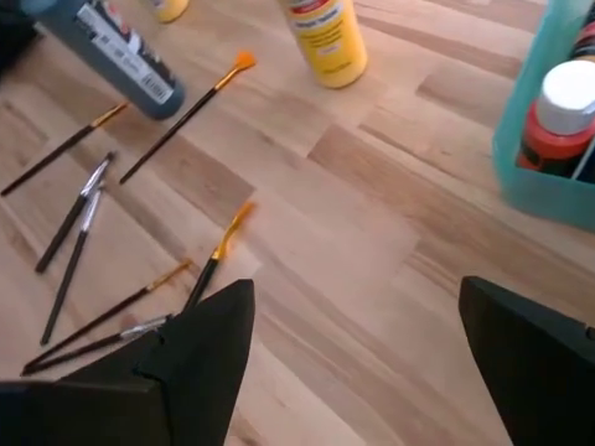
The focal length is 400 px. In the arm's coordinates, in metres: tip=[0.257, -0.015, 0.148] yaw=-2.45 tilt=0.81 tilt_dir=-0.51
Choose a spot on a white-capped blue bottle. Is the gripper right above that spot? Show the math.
White-capped blue bottle: at (86, 22)
Going straight down, the gripper lands at: (437, 344)
Gap right in the image ≈ -0.218 m
Gap up in the image ≈ 0.227 m
Image right, in the arm's axes = (cos(yaw), sin(yaw)) = (cos(-2.45), sin(-2.45)) = (-0.770, -0.638)
Image up, in the arm's axes = (-sin(yaw), cos(yaw)) = (0.638, -0.770)
Move = gap right * image right + gap up * image up = -0.218 * (-0.770, -0.638) + 0.227 * (0.638, -0.770) = (0.313, -0.036) m
Target = tip + move = (0.257, -0.015) + (0.313, -0.036) = (0.570, -0.051) m
Distance to move = sqrt(0.313^2 + (-0.036)^2) = 0.315 m
Lined up (within 0.02 m)? 0.315 >= 0.02, so no
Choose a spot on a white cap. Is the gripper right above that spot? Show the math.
White cap: at (579, 82)
Going straight down, the gripper lands at: (437, 344)
Gap right in the image ≈ 0.083 m
Gap up in the image ≈ 0.100 m
Image right, in the arm's axes = (cos(yaw), sin(yaw)) = (cos(-2.45), sin(-2.45)) = (-0.770, -0.638)
Image up, in the arm's axes = (-sin(yaw), cos(yaw)) = (0.638, -0.770)
Move = gap right * image right + gap up * image up = 0.083 * (-0.770, -0.638) + 0.100 * (0.638, -0.770) = (0.000, -0.130) m
Target = tip + move = (0.257, -0.015) + (0.000, -0.130) = (0.257, -0.145) m
Distance to move = sqrt(0.000^2 + (-0.130)^2) = 0.130 m
Lined up (within 0.02 m)? 0.130 >= 0.02, so no
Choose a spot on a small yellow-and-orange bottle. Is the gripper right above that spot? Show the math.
Small yellow-and-orange bottle: at (322, 19)
Going straight down, the gripper lands at: (437, 344)
Gap right in the image ≈ -0.047 m
Gap up in the image ≈ 0.213 m
Image right, in the arm's axes = (cos(yaw), sin(yaw)) = (cos(-2.45), sin(-2.45)) = (-0.770, -0.638)
Image up, in the arm's axes = (-sin(yaw), cos(yaw)) = (0.638, -0.770)
Move = gap right * image right + gap up * image up = -0.047 * (-0.770, -0.638) + 0.213 * (0.638, -0.770) = (0.172, -0.134) m
Target = tip + move = (0.257, -0.015) + (0.172, -0.134) = (0.429, -0.149) m
Distance to move = sqrt(0.172^2 + (-0.134)^2) = 0.218 m
Lined up (within 0.02 m)? 0.218 >= 0.02, so no
